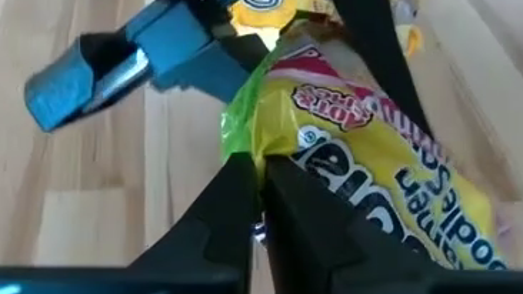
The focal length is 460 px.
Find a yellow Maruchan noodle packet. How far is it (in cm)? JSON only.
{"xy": [310, 113], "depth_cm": 10.9}
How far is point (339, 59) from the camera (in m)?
0.129
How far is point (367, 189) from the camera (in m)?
0.109
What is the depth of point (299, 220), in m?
0.074
